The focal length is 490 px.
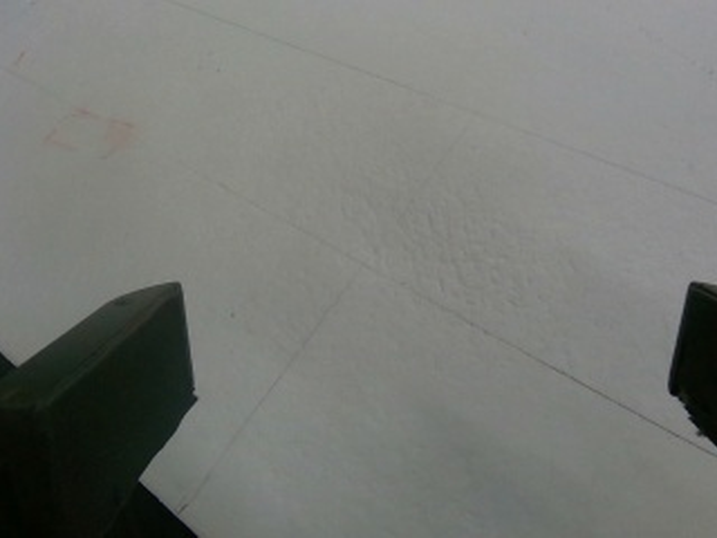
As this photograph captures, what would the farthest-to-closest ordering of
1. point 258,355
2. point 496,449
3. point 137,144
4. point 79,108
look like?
point 79,108 → point 137,144 → point 258,355 → point 496,449

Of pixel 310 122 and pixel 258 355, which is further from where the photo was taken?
pixel 310 122

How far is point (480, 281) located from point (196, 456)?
12.2 cm

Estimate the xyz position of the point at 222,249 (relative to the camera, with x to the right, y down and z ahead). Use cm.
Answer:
(-5.8, -0.8, 21.3)

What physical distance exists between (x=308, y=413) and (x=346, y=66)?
0.578ft

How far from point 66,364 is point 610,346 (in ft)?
0.536

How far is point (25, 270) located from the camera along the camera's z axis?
22.5 cm

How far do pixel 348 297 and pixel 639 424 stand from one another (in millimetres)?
111

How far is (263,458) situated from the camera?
0.559ft

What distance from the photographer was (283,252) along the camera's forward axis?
207 millimetres

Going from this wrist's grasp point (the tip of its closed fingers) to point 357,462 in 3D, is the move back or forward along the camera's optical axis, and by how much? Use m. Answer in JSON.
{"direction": "forward", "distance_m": 0.052}

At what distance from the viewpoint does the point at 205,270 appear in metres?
0.209

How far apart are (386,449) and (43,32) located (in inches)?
12.84

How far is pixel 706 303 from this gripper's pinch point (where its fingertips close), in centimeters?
5.5

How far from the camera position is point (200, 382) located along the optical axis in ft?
0.614

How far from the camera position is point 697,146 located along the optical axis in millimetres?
198

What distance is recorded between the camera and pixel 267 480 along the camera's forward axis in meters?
0.167

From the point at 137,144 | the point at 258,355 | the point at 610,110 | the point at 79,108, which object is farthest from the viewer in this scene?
the point at 79,108

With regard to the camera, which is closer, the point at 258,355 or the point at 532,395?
the point at 532,395

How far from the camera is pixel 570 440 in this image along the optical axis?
156 mm

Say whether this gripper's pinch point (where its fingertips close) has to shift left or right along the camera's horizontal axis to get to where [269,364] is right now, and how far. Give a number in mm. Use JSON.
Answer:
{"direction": "left", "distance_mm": 48}

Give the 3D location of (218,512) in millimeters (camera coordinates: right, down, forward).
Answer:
(-47, 81, 165)

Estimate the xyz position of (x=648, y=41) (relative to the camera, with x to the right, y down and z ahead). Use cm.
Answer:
(14.2, -11.2, 23.0)

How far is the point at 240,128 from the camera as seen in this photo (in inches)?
9.62

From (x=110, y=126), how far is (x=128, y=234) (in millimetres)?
73

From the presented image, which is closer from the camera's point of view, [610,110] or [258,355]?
[258,355]

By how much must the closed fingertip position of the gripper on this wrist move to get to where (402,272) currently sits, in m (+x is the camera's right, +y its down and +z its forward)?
(0.003, -0.005, 0.082)
